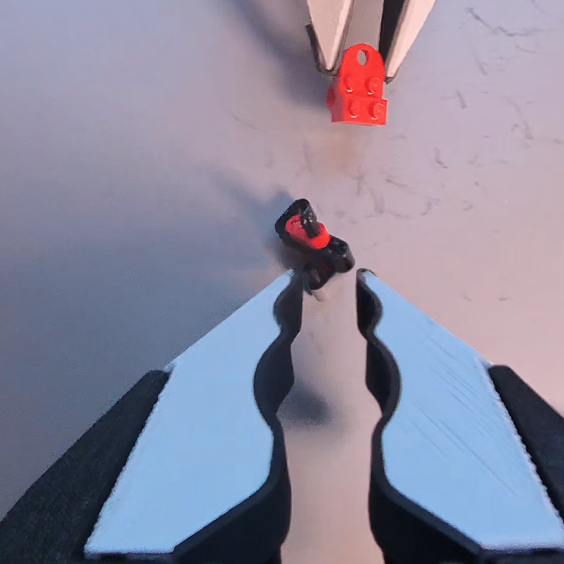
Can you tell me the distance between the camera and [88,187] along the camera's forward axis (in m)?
0.165

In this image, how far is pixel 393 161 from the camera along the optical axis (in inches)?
7.01

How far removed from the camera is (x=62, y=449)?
14.8cm

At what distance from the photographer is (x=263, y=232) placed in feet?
0.550

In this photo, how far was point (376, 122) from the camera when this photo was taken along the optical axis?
0.160 metres

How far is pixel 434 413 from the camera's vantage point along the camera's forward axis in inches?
3.16

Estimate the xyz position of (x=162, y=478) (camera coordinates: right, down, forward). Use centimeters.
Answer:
(-1.8, 3.1, 7.2)

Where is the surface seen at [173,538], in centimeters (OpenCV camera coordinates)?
(-1.5, 3.5, 6.3)

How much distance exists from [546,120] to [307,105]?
0.100 m

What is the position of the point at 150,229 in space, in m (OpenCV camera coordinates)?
(-0.042, -0.017, 0.164)

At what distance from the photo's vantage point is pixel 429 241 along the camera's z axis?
0.568 ft

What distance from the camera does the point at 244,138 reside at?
17.4cm

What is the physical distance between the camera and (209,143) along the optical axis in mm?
172
